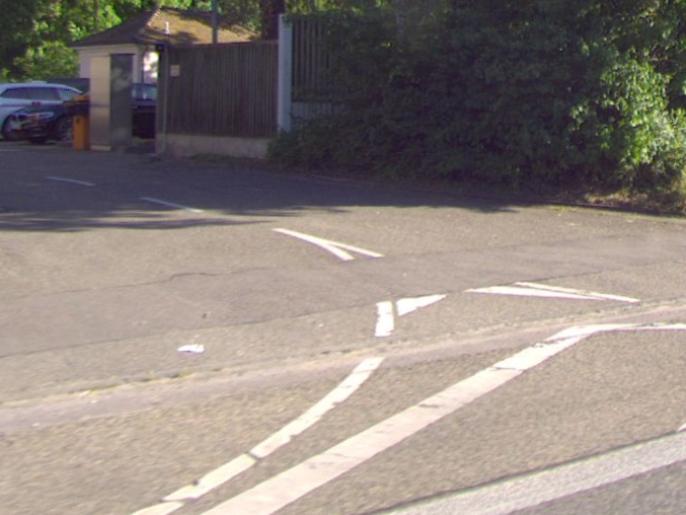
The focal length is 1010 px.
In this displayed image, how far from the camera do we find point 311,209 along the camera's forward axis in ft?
41.8

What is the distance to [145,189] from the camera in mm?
14400

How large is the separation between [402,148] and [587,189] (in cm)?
292

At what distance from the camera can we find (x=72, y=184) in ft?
48.6

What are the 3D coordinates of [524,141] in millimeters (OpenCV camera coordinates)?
(2563, -1552, 13959)

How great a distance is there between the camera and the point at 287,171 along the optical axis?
16.7m

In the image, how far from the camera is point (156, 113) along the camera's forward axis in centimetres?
2055

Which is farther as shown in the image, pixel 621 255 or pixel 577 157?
pixel 577 157

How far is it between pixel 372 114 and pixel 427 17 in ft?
6.62

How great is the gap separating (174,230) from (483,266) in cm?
343

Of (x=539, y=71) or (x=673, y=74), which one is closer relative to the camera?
(x=539, y=71)

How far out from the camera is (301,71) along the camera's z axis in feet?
58.0

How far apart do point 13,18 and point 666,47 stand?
58870 mm

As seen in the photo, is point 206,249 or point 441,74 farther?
point 441,74

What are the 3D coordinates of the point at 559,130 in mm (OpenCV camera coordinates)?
(3054, -1705, 13881)

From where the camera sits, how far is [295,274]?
9274 millimetres

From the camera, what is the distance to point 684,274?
32.2 feet

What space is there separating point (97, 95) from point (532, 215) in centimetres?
1182

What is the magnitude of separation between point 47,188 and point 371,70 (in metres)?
4.90

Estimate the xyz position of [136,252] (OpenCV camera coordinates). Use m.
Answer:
(-1.93, -0.07, 10.04)

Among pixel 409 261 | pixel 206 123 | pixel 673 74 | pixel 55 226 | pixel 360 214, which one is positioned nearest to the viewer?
pixel 409 261

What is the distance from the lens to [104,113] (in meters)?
21.3

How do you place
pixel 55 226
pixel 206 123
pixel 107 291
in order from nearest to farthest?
pixel 107 291, pixel 55 226, pixel 206 123
